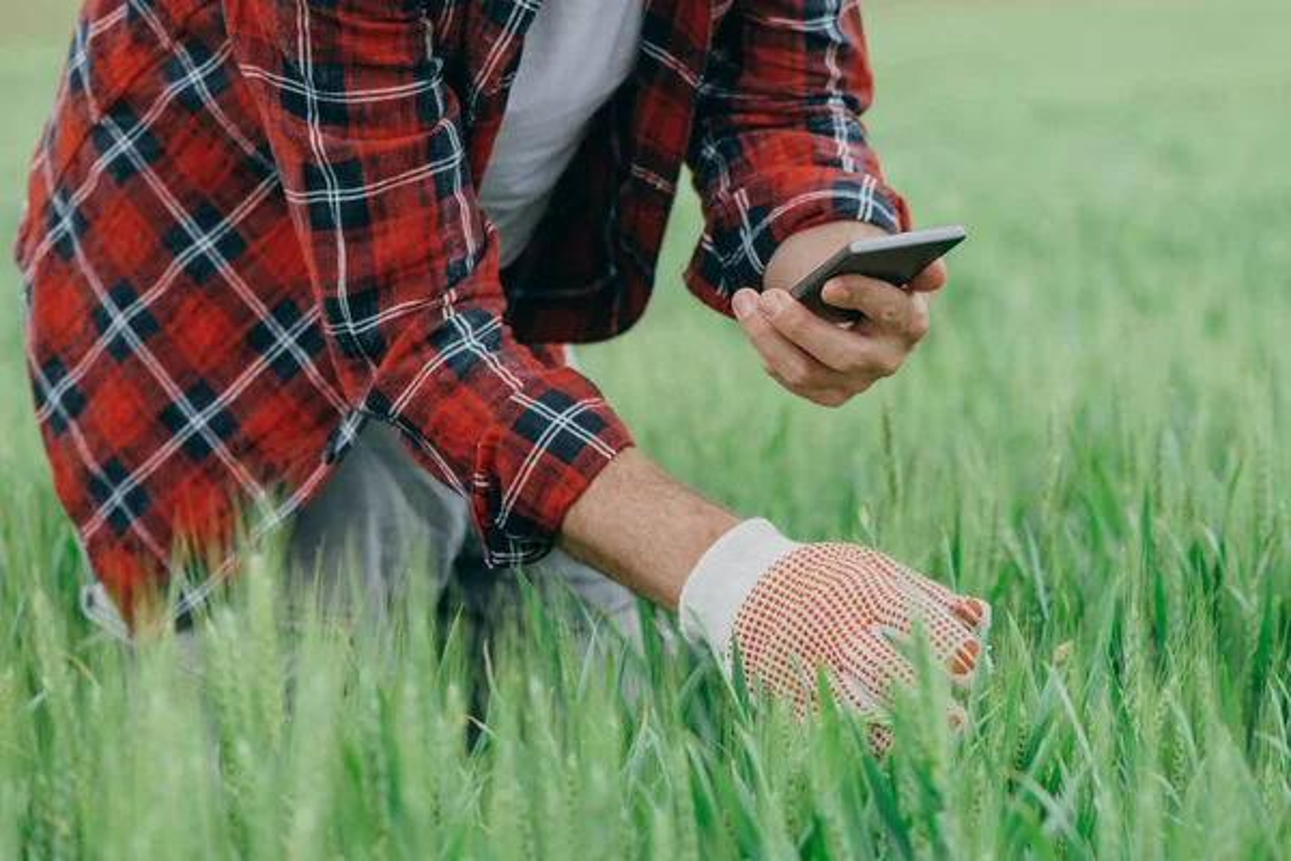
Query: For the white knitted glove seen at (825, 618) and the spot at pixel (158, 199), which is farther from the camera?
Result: The spot at pixel (158, 199) is the farther one.
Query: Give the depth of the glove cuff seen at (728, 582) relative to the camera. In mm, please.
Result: That's 1442 millimeters.
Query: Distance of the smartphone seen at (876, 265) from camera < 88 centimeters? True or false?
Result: False.
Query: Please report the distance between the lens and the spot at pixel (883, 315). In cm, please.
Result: Somewhere near 162.7 centimeters.
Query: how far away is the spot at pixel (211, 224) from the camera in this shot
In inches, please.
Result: Close to 72.5 inches.
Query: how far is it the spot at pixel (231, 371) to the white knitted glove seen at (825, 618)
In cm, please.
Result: I get 65.8 centimeters.
